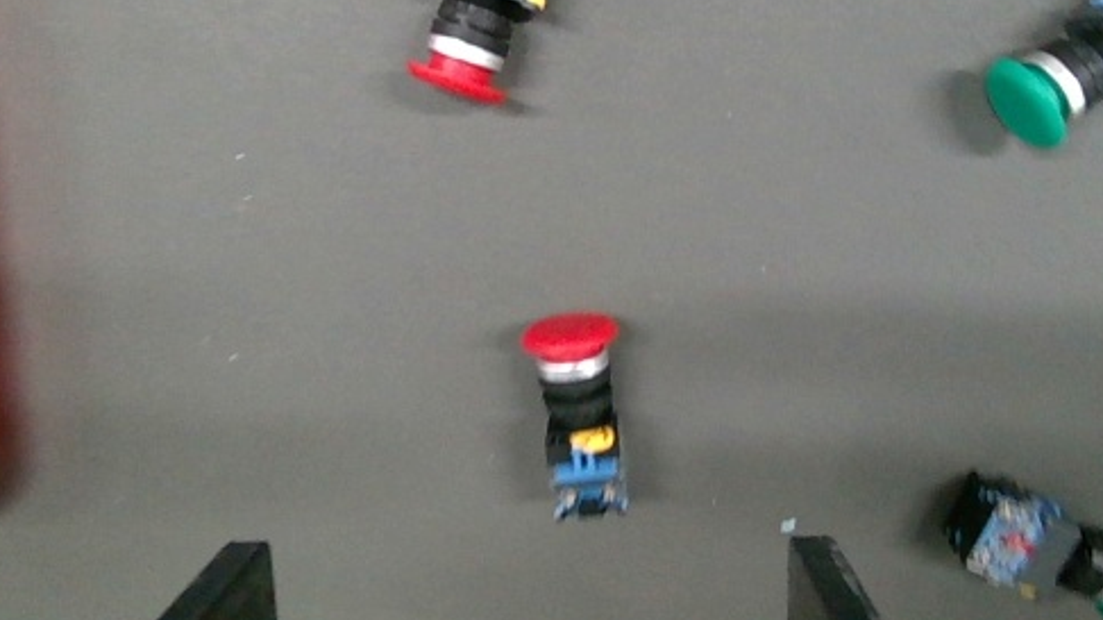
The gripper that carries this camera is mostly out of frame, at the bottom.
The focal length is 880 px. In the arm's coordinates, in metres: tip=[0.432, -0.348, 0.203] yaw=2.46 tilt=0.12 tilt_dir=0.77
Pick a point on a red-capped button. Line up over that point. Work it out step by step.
Red-capped button: at (575, 334)
Spot straight below the gripper: (571, 315)
Error right in the picture ≈ 0.002 m
Error up in the picture ≈ -0.005 m
Picture right, in the arm's axes = (cos(yaw), sin(yaw)) = (cos(2.46), sin(2.46)) = (-0.777, 0.630)
Picture up, in the arm's axes = (-sin(yaw), cos(yaw)) = (-0.630, -0.777)
Move = error right * picture right + error up * picture up = 0.002 * (-0.777, 0.630) + (-0.005) * (-0.630, -0.777) = (0.002, 0.005) m
Goal = tip + move = (0.432, -0.348) + (0.002, 0.005) = (0.434, -0.343) m
Length of the move = sqrt(0.002^2 + 0.005^2) = 0.005 m
Lined up before moving (within 0.02 m)? 0.005 < 0.02, so yes
